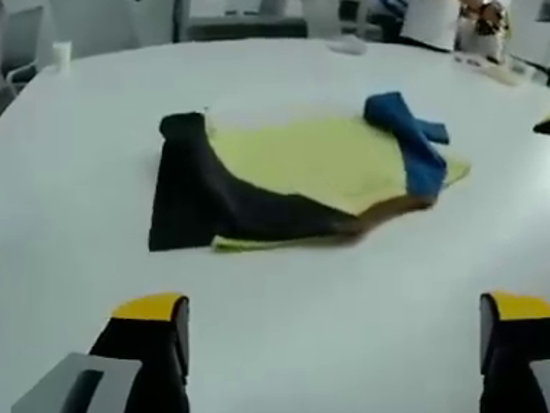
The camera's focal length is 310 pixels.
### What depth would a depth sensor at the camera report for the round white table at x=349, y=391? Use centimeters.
17.8

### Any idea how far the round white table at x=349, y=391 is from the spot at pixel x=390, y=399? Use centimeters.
2.8

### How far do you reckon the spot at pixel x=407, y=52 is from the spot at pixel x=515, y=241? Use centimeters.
116.6

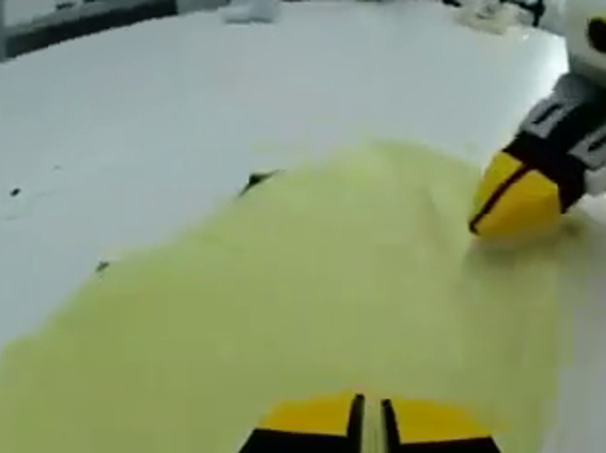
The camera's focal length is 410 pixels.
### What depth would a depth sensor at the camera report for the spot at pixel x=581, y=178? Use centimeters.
18.0

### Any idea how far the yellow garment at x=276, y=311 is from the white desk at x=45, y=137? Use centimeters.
31.0

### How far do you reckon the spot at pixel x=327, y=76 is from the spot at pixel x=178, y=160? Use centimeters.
26.5

